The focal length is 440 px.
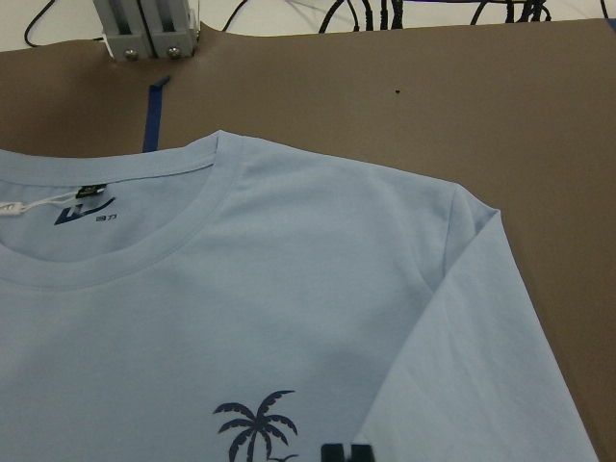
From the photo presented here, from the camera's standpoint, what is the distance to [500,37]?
388 millimetres

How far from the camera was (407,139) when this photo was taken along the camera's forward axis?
1.053ft

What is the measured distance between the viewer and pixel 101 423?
0.215 m

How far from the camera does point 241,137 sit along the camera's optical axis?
317mm

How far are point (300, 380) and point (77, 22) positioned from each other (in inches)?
21.93

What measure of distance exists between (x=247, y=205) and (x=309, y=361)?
0.107 metres

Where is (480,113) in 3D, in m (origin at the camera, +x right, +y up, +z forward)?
(0.130, 0.088, 0.337)

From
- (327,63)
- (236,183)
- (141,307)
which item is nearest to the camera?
(141,307)

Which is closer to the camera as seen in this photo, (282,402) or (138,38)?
(282,402)

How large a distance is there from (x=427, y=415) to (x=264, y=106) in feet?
0.780

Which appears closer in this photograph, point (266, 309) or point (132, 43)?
point (266, 309)

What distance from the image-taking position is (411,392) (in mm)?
213

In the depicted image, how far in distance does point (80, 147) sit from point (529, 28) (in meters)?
0.386

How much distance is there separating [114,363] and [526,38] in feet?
1.333

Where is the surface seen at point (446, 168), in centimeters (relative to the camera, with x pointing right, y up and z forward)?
(9.4, 4.2, 30.7)

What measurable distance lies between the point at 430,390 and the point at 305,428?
64 millimetres

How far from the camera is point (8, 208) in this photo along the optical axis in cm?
28.0

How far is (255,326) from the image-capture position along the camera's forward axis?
24.4 centimetres

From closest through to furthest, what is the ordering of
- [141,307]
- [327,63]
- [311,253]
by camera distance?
[141,307] < [311,253] < [327,63]

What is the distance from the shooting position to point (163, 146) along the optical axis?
1.023 ft

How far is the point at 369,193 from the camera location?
294mm

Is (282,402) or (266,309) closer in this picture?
(282,402)

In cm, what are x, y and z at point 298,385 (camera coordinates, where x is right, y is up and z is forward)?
(-0.5, -8.0, 22.8)
